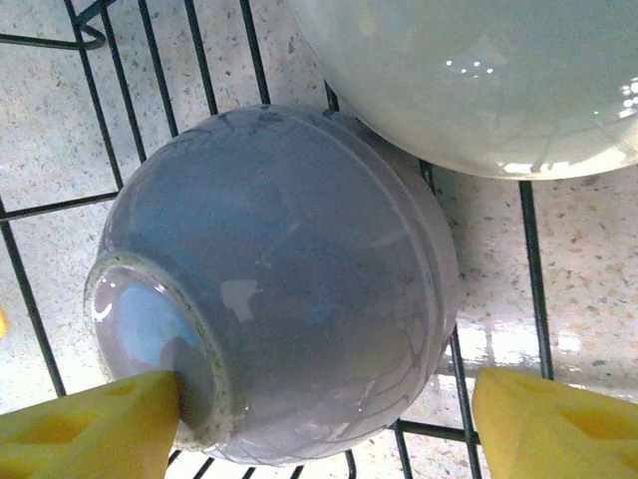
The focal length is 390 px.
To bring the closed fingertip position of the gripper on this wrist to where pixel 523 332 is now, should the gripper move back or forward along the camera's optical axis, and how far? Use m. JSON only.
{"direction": "forward", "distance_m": 0.042}

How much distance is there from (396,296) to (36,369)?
42.0 cm

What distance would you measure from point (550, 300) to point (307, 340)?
0.092 metres

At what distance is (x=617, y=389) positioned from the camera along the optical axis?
0.407 ft

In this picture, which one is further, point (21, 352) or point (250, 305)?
point (21, 352)

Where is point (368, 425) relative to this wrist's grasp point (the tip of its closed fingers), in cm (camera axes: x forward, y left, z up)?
(0.2, -1.0, -1.0)

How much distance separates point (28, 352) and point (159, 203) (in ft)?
1.295

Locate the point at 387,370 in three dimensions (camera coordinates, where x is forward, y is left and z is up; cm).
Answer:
(9.2, -1.6, -3.0)

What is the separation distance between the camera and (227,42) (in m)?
0.168

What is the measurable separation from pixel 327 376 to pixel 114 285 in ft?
0.172

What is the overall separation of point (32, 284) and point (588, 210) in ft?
1.298

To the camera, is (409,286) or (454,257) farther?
(454,257)

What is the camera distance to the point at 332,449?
0.310ft

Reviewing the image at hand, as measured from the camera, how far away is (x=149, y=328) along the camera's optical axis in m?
0.086

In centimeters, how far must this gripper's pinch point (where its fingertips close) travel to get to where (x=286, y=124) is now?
6.5

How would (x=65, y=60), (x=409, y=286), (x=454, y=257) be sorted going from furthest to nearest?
(x=65, y=60) > (x=454, y=257) > (x=409, y=286)

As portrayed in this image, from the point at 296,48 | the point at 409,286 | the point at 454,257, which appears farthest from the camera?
the point at 296,48

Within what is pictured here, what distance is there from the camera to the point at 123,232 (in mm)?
88

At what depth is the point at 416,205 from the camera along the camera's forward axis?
101 millimetres

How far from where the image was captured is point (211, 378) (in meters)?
0.078

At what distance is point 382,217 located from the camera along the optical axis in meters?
0.092

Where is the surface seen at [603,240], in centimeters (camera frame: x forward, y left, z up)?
(11.7, -8.6, 0.1)

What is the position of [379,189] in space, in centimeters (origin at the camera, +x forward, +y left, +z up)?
(9.3, -1.4, 1.3)

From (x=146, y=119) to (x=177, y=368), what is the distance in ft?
0.546

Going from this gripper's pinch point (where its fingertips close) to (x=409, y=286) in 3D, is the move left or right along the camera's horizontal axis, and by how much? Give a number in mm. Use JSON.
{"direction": "right", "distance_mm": 20}

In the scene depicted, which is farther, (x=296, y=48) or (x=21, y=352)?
(x=21, y=352)

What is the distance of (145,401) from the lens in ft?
0.246
